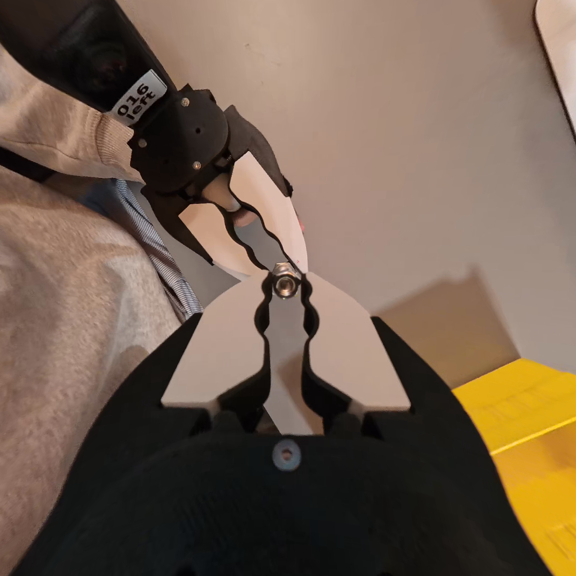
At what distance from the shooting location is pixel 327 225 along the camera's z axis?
298 mm

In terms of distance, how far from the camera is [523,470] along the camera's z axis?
13.69 inches

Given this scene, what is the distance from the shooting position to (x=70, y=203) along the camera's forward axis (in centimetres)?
30.4

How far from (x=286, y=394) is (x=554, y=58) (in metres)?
0.494

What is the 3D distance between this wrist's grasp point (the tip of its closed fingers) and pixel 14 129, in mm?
298

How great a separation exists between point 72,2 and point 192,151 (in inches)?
3.13

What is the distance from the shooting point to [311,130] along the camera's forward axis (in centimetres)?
28.0

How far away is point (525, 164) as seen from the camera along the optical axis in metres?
0.281

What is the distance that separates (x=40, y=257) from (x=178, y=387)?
1.002 ft

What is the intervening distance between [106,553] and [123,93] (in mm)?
186

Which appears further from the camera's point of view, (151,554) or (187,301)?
(187,301)

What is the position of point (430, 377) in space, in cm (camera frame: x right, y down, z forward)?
(4.3, 2.7, 7.2)

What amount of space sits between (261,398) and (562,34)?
460 millimetres

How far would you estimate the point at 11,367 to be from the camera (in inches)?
7.55

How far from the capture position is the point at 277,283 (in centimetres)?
14.5

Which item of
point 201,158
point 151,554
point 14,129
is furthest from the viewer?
point 14,129

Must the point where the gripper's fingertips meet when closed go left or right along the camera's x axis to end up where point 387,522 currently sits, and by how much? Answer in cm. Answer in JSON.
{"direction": "right", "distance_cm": 1.8}

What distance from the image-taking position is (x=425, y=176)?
28.6 centimetres

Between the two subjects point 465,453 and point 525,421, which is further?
point 525,421

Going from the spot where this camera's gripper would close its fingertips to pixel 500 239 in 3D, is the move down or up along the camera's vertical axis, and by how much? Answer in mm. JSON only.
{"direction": "up", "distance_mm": 52}

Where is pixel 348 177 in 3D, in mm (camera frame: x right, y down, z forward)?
(72, -131, 288)

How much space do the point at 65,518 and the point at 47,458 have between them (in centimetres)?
19.9

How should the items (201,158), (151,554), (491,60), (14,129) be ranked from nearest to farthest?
(151,554), (201,158), (14,129), (491,60)

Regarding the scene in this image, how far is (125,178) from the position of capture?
0.867 feet

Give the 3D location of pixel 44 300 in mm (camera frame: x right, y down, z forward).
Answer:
(-240, 13, 238)

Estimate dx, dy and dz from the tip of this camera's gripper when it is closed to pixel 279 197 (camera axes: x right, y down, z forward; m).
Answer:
(-0.006, -0.055, 0.019)

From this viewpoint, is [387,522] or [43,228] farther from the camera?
[43,228]
